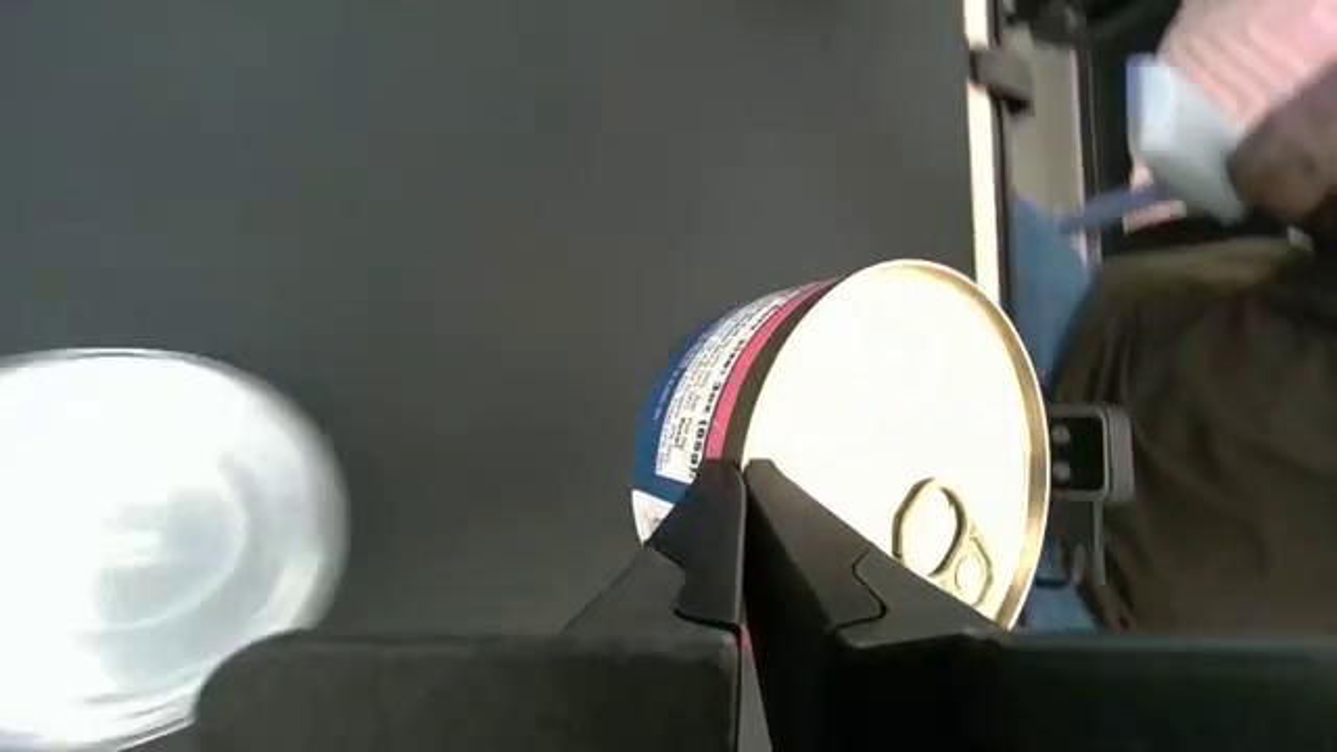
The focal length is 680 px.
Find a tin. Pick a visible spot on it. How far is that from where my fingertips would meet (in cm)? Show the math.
Where the fingertips would meet: at (736, 500), depth ≈ 11.0 cm
Tin: at (857, 379), depth ≈ 12.5 cm
Forward = object depth - fingertip depth = 12.5 - 11.0 = 1.5 cm
Right of the fingertips ≈ 2.4 cm
Down from the fingertips ≈ -2.0 cm
Total distance = sqrt(forward^2 + right^2 + down^2) = sqrt(1.5^2 + 2.4^2 + (-2.0)^2) = 3.5 cm
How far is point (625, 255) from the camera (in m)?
0.252
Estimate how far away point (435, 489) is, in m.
0.208
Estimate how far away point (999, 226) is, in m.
0.378
